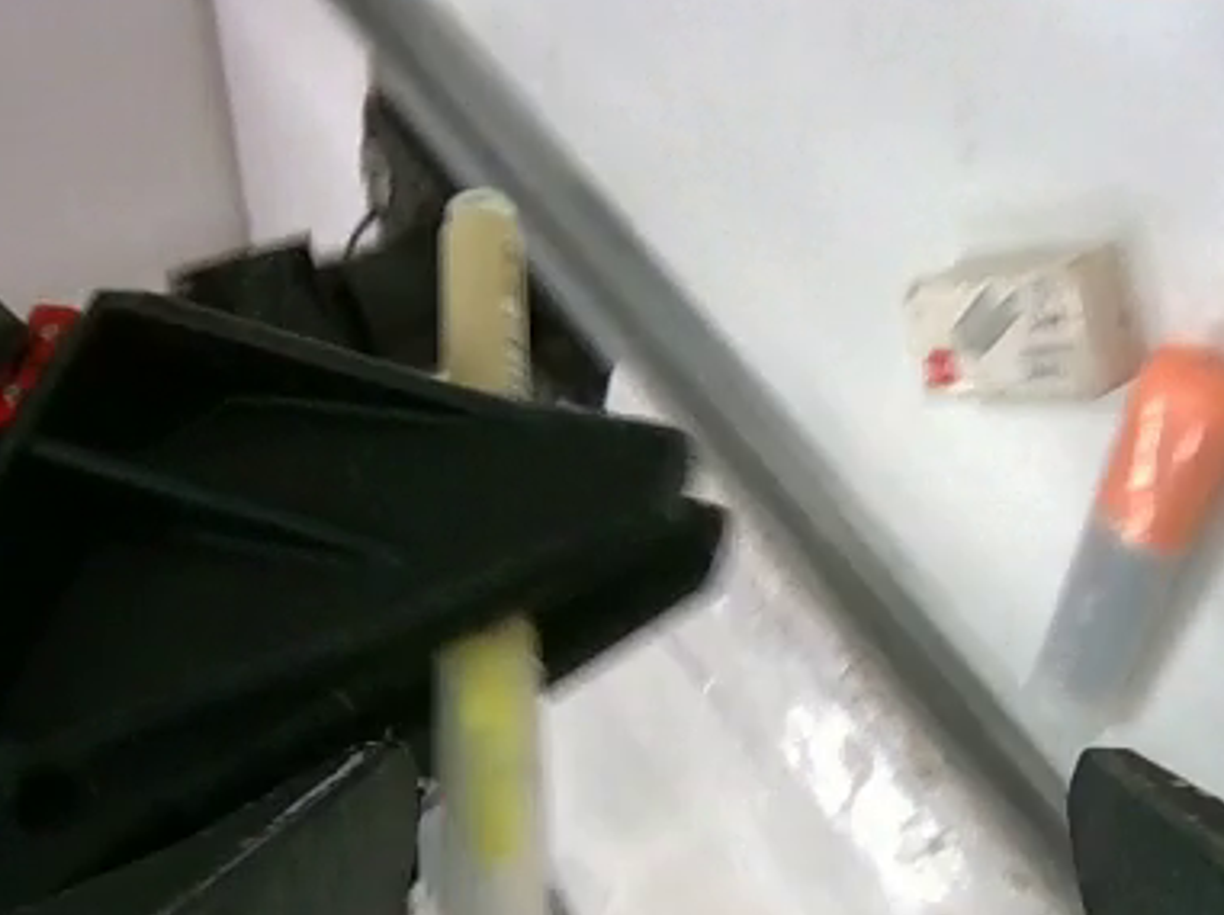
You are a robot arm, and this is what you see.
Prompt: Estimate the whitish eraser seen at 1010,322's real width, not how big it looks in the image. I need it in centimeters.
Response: About 3cm, judging by the image.

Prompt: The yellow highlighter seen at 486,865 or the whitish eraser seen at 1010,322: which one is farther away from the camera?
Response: The whitish eraser, by depth.

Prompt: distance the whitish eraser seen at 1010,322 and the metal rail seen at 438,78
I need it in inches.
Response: The distance is about 12in.

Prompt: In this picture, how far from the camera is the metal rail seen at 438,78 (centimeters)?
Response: I'd say 50cm.

